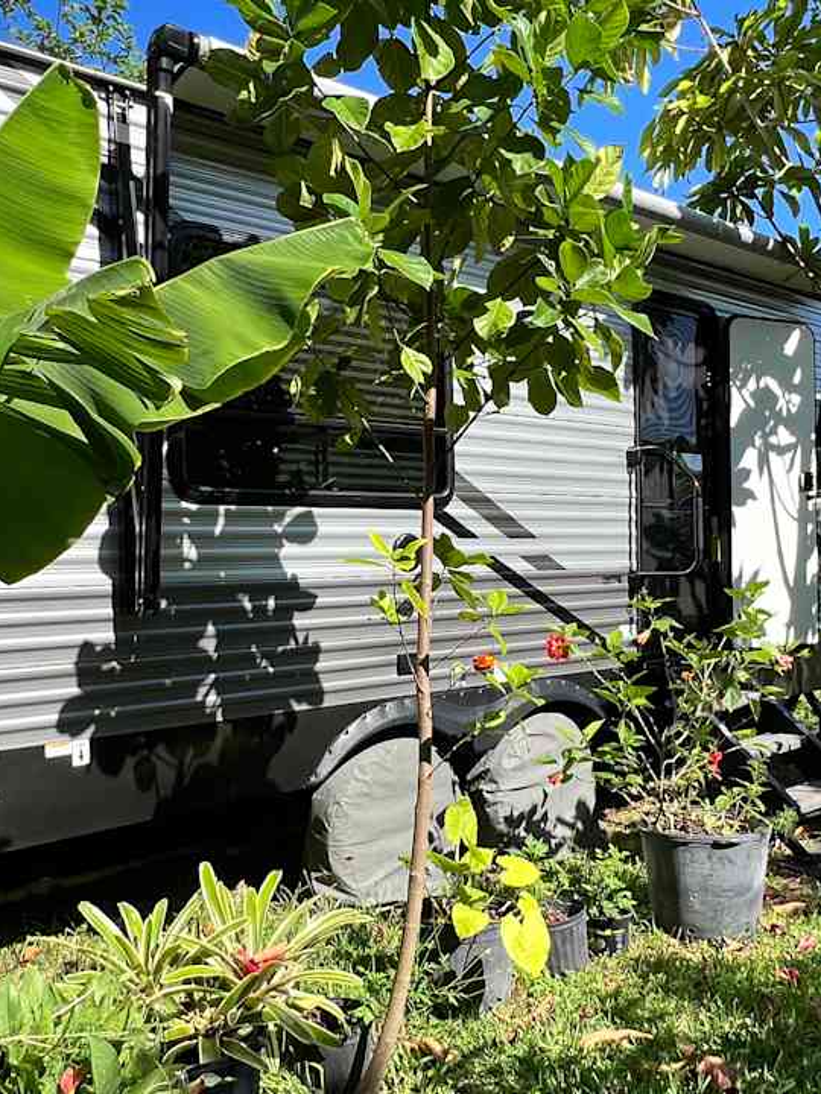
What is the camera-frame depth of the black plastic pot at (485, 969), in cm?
329.3
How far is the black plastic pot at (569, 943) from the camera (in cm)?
357.2
